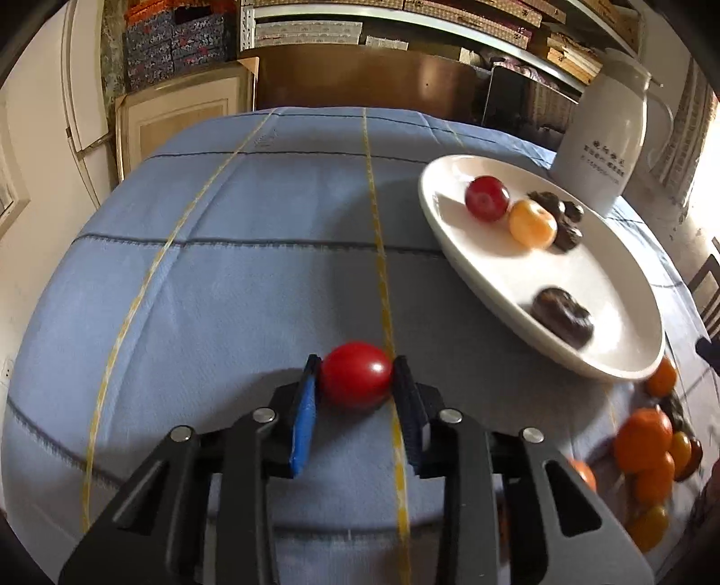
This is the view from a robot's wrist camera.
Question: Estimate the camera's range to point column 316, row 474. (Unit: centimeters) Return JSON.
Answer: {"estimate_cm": 9.8}

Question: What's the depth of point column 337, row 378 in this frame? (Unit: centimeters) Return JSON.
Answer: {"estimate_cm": 10.3}

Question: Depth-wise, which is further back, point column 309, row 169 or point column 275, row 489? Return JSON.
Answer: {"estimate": "point column 309, row 169"}

